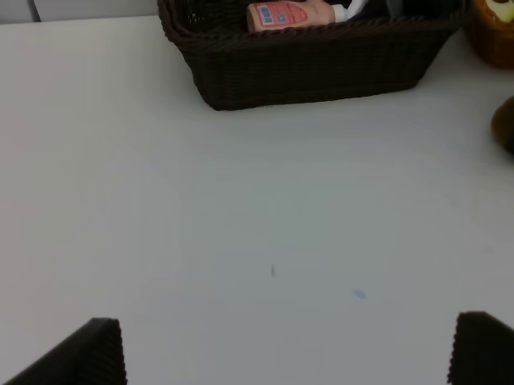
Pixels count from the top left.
**Question:** Please find the distance between the dark basket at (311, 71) and the gripper's fingertips. I need it in mm.
**Answer:** 423 mm

